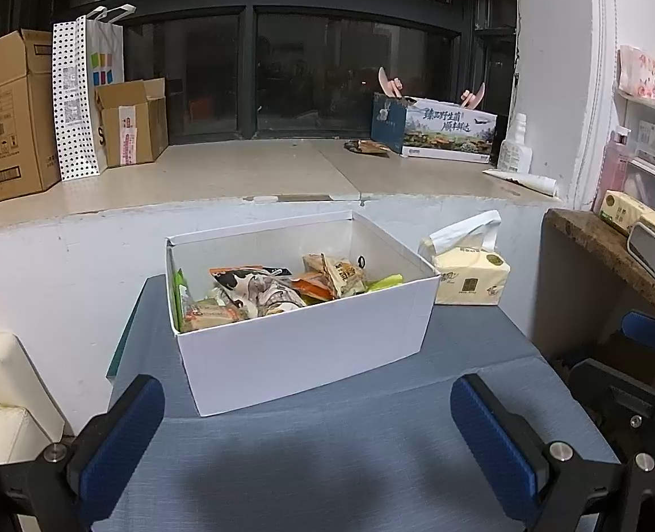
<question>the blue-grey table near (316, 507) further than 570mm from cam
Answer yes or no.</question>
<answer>no</answer>
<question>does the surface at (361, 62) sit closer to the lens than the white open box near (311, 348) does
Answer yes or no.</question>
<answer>no</answer>
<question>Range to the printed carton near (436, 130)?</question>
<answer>86.2cm</answer>
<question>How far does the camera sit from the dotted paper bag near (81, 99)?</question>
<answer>57.4cm</answer>
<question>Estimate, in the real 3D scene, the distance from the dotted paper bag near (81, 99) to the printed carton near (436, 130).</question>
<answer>88.9cm</answer>
